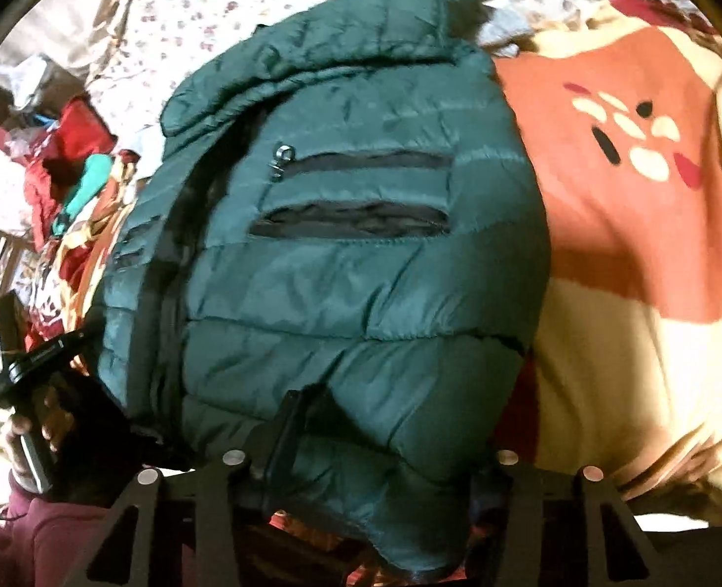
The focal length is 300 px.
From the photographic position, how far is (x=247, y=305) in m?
0.14

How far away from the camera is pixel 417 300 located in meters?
0.11

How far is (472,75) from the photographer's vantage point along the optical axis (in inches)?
6.63

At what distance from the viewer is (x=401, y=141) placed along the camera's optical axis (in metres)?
0.15

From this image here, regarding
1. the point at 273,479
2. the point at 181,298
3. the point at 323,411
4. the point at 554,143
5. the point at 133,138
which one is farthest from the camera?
the point at 133,138

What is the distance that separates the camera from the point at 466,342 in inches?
3.64

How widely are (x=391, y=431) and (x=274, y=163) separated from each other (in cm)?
17.8

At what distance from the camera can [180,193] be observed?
8.57 inches

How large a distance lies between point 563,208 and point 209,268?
0.20m

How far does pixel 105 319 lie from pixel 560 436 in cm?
38.0

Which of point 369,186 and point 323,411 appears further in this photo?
point 369,186

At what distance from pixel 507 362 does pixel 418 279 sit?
0.04 m

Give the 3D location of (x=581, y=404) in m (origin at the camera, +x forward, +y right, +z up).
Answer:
(0.094, 0.090, -0.043)

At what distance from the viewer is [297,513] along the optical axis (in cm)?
9.6

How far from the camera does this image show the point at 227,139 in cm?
24.0

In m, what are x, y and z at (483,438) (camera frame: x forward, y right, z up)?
(0.081, 0.038, -0.044)

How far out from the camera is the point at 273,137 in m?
0.21

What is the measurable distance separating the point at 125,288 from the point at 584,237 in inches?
13.26

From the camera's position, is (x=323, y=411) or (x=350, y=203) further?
(x=350, y=203)

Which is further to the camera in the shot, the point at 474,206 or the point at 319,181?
the point at 319,181

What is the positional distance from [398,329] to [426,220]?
0.05 metres

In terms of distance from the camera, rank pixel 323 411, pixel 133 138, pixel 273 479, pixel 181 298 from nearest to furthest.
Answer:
pixel 273 479, pixel 323 411, pixel 181 298, pixel 133 138

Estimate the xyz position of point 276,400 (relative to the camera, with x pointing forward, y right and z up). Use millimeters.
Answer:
(119, -36, -45)
